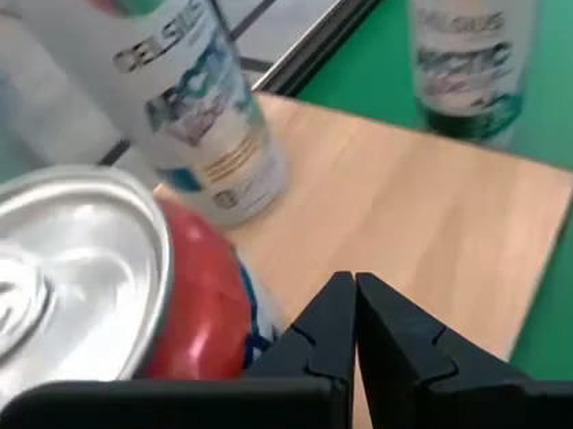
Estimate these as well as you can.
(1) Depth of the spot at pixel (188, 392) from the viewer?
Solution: Around 36 millimetres.
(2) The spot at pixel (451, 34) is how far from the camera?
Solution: Around 193 millimetres.
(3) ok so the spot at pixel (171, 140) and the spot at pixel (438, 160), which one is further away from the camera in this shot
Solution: The spot at pixel (438, 160).
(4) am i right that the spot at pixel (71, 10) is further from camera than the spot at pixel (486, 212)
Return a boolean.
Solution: False
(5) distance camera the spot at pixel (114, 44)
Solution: Around 141 millimetres.
